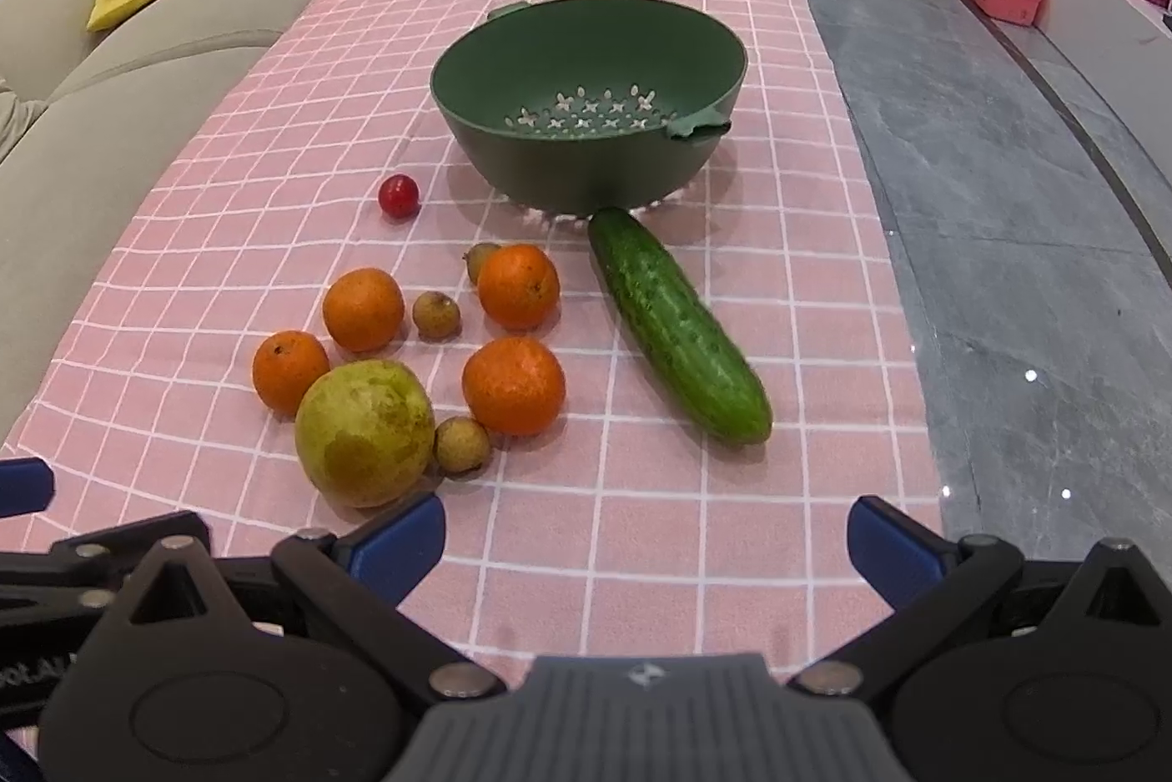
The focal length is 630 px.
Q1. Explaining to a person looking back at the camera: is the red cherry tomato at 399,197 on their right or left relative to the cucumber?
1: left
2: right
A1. 2

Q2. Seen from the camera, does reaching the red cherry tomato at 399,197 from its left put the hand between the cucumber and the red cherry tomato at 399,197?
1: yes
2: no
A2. 2

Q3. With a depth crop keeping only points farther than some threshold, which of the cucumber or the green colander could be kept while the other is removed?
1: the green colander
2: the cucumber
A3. 1

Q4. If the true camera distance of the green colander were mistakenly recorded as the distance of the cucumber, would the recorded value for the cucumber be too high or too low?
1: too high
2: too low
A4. 1

